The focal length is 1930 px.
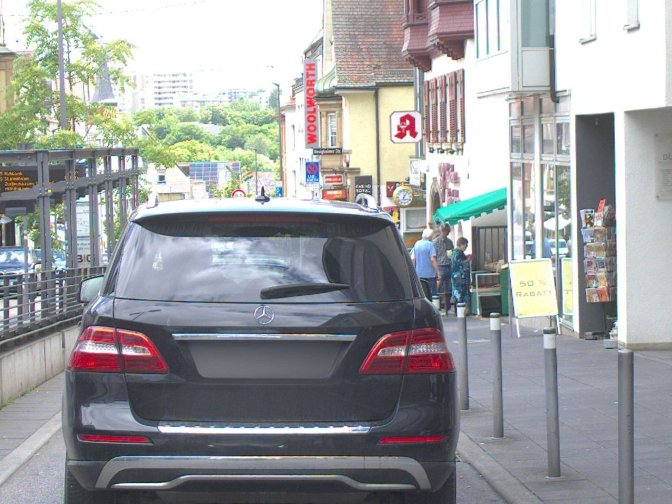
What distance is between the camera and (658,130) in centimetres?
2347

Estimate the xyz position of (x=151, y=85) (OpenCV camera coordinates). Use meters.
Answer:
(-4.03, -3.60, 42.00)

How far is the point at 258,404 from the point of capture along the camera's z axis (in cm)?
860

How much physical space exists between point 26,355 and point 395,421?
9.94 metres

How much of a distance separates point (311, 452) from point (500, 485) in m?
3.91

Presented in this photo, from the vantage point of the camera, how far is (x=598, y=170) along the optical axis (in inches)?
1053

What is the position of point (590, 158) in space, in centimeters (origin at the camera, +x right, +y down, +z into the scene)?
(354, -129, 2691)

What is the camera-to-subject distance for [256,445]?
8543mm

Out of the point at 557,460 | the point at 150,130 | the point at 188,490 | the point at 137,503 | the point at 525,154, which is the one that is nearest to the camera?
the point at 188,490

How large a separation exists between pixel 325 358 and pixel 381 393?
30cm

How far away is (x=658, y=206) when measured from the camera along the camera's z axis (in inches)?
926

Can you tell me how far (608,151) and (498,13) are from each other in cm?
596

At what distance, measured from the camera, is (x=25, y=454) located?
13.6m

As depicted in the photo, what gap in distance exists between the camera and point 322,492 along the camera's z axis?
851 centimetres

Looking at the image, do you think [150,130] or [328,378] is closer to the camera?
[328,378]

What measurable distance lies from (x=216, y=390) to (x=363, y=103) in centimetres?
6893

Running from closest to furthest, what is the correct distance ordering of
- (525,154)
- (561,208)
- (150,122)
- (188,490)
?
(188,490) < (561,208) < (525,154) < (150,122)

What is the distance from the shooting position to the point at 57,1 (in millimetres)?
41010

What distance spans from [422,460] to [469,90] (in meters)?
33.3

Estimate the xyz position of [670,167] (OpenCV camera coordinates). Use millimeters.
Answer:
(4059, -1011, 23517)

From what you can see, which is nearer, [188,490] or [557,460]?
[188,490]

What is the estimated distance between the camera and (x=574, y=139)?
93.3 ft

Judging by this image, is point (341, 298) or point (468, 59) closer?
point (341, 298)
